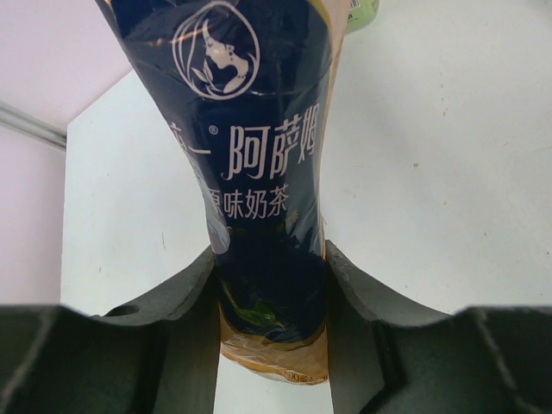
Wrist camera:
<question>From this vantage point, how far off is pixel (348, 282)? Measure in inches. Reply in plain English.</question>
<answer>In this image, the depth of pixel (348, 282) is roughly 3.8 in.</answer>
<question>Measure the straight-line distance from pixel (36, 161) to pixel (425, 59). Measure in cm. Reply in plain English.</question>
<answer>The 3D distance between pixel (36, 161) and pixel (425, 59) comes to 73.8 cm.</answer>
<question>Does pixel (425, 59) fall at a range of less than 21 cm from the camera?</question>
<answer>nope</answer>
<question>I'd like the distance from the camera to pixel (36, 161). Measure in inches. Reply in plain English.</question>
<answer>The depth of pixel (36, 161) is 27.1 in.</answer>
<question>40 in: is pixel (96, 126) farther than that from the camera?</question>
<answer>nope</answer>
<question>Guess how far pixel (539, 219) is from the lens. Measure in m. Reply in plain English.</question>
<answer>The z-distance from the camera to pixel (539, 219) is 0.265 m.</answer>
